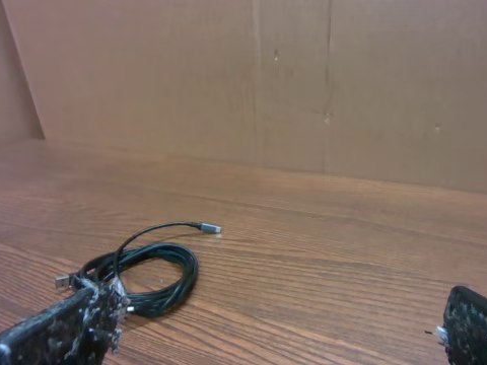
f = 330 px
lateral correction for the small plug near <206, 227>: Left.
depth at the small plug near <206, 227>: 474 mm.
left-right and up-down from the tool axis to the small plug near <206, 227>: 117 mm left; 187 mm down.
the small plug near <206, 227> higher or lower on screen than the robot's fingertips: Higher.
